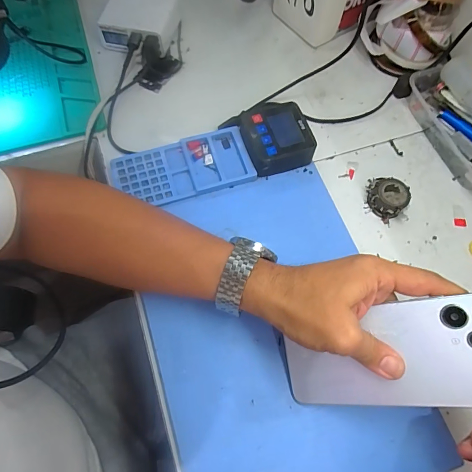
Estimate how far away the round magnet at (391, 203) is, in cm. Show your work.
Opposite edges: (388, 177), (388, 224)
Actual size ≈ 5.2 cm
Apparent size = 224 − 177 = 47 px
Focal length ≈ 350 px
Distance from the camera = focal length × actual size ÷ apparent size = 350 × 5.2 ÷ 47 = 38.7 cm
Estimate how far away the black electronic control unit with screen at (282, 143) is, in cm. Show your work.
Opposite edges: (264, 104), (291, 170)
Actual size ≈ 8.1 cm
Apparent size = √((291 − 264)² + (170 − 104)²) = 71 px
Distance from the camera = focal length × actual size ÷ apparent size = 350 × 8.1 ÷ 71 = 39.9 cm
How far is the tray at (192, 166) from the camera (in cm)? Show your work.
Opposite edges: (114, 187), (247, 151)
Actual size ≈ 15.3 cm
Apparent size = √((247 − 114)² + (187 − 151)²) = 138 px
Distance from the camera = focal length × actual size ÷ apparent size = 350 × 15.3 ÷ 138 = 38.8 cm
